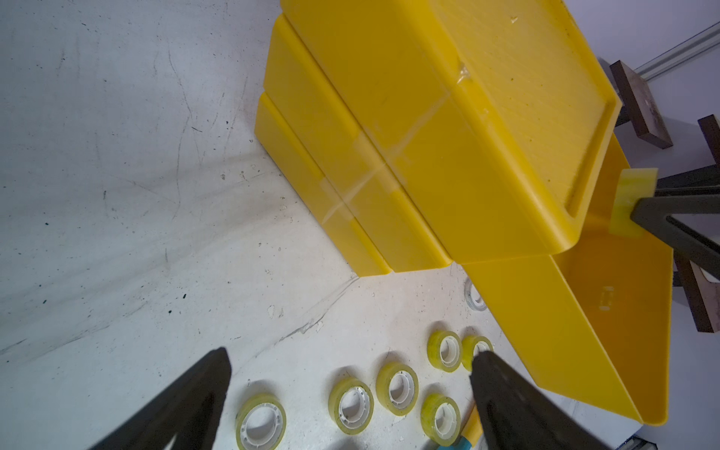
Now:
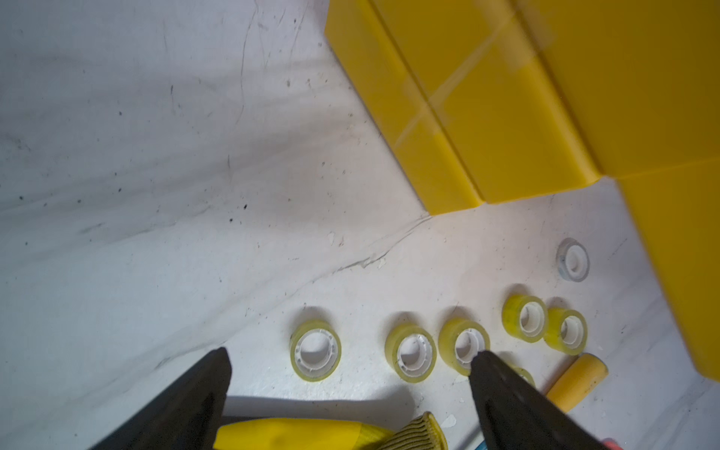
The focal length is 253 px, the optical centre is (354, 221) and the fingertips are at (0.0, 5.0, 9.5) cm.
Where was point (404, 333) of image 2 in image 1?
[343, 389]
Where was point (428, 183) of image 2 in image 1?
[352, 251]
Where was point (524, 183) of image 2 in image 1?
[413, 261]
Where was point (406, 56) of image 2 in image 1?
[320, 165]
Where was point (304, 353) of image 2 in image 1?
[250, 430]
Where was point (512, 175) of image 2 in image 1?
[405, 255]
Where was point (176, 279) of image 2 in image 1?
[110, 383]
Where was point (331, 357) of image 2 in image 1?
[277, 428]
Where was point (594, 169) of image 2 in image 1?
[447, 257]
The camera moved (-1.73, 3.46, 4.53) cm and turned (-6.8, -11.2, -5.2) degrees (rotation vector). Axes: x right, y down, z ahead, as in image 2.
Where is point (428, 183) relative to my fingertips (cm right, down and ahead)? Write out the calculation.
Same point in image 1: (352, 251)
Lens distortion: small, but non-square pixels can throw off triangulation
Estimated depth ≈ 23.6 cm
Right of the camera ≈ 6.9 cm
Down from the camera ≈ -3.3 cm
Offset = (right, down, depth) - fingertips = (6.9, -3.3, 23.6) - (0.0, 5.0, 9.5) = (6.9, -8.3, 14.1) cm
Between the fingers? no
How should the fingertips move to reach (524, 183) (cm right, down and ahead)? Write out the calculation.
Same point in image 1: (413, 261)
Lens distortion: small
With the camera's turn undone = (413, 261) rotated by (6.8, 11.2, 5.2) degrees = (464, 240)
Parallax in x = 464 - 524 = -60 px
Pixels from centre = 464 - 354 = 110 px
Depth = (focal length * move right - pixels from centre * move ahead) / parallax = (253 * (-1.73) - 110 * 4.53) / (-60) = (-437.69 - 498.3) / (-60) = -935.99 / (-60) = 15.6 cm
Right of the camera = (x - centre x) * depth / focal length = (524 - 354) * 15.6 / 253 = 10.5 cm
Down from the camera = (y - centre y) * depth / focal length = (183 - 221) * 15.6 / 253 = -2.3 cm
Offset = (right, down, depth) - fingertips = (10.5, -2.3, 15.6) - (0.0, 5.0, 9.5) = (10.5, -7.3, 6.1) cm
Between the fingers? no
